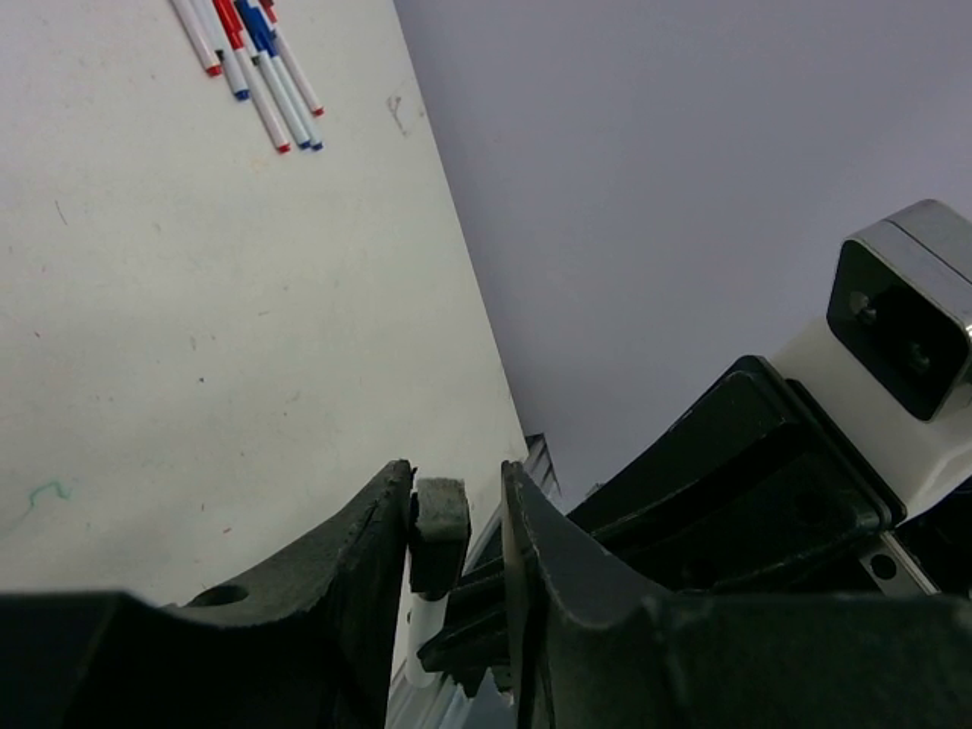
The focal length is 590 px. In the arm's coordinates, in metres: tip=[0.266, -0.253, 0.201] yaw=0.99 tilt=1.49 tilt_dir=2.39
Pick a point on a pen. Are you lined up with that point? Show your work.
Pen: pixel (201, 52)
Going straight down, the gripper lands at: (3, 553)
Gap right in the image: about -0.011 m, after correcting for the viewing angle (in raw pixels, the point is right of the landing spot)
Gap up in the image: about 0.310 m
Image right, in the arm's axes = (cos(yaw), sin(yaw)) = (cos(0.99), sin(0.99)) = (0.549, 0.836)
Image up, in the arm's axes = (-sin(yaw), cos(yaw)) = (-0.836, 0.549)
Move = gap right * image right + gap up * image up = -0.011 * (0.549, 0.836) + 0.310 * (-0.836, 0.549) = (-0.265, 0.161) m
Target = tip + move = (0.266, -0.253) + (-0.265, 0.161) = (0.001, -0.092) m
Distance to move = sqrt((-0.265)^2 + 0.161^2) = 0.310 m
Lined up (within 0.02 m)? 0.310 >= 0.02, so no
